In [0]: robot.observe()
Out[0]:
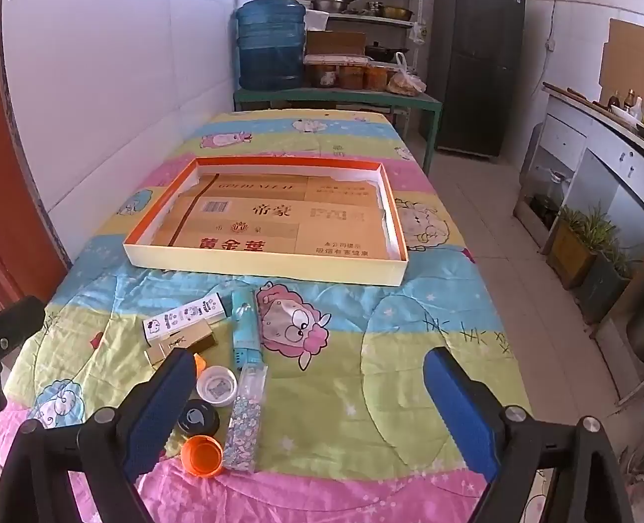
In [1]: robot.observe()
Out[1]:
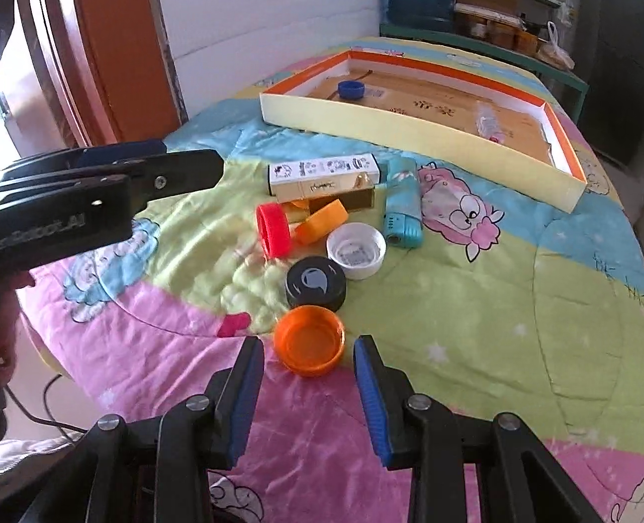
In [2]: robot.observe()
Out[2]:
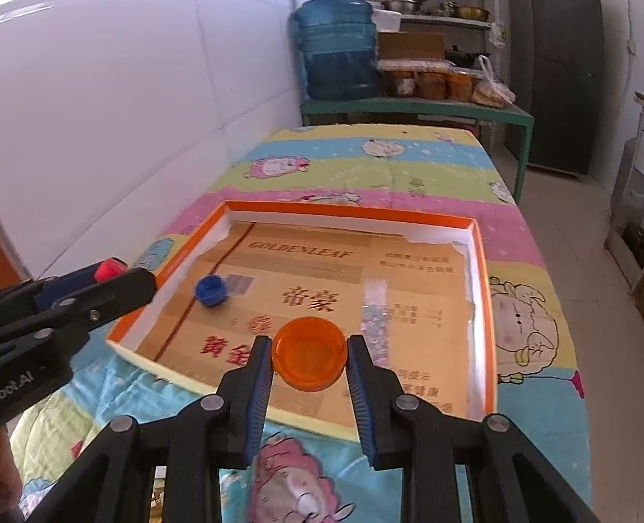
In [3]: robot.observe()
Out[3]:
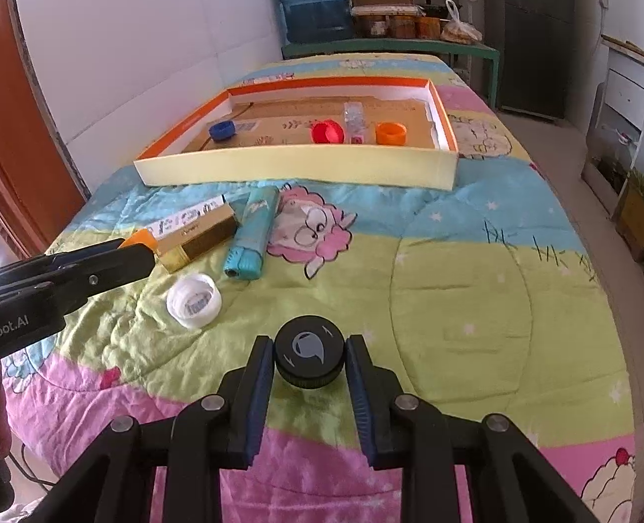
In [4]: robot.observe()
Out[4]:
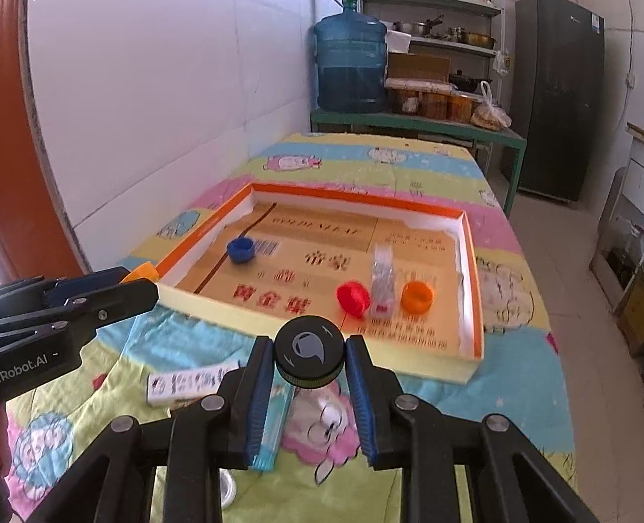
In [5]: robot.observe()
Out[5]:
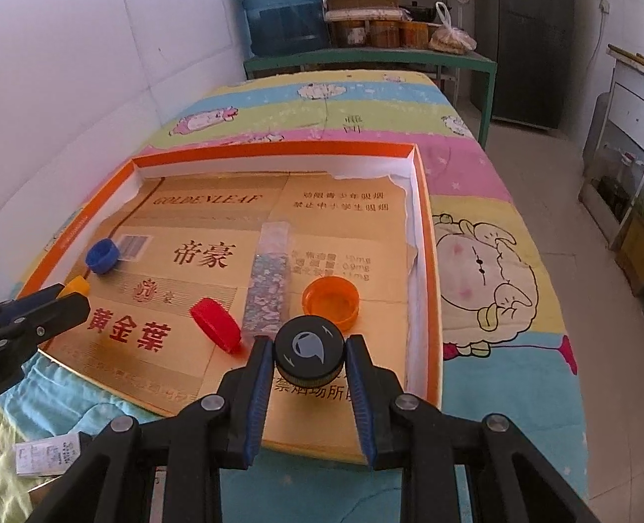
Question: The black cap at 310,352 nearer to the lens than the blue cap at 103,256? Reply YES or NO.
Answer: YES

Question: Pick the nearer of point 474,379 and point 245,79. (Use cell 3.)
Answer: Point 474,379

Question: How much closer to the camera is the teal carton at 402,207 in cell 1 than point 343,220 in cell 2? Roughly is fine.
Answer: 16 cm

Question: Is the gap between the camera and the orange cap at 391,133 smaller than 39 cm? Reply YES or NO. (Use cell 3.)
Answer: YES

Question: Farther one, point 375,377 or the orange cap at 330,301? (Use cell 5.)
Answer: The orange cap at 330,301

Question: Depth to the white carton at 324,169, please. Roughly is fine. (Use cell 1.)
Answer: Around 21 cm

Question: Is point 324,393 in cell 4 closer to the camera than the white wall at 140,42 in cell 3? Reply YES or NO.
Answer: YES

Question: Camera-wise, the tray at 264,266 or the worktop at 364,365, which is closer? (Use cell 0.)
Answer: The worktop

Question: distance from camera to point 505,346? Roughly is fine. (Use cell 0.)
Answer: Around 25 cm

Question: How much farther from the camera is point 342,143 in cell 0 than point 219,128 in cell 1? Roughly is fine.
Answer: 32 cm

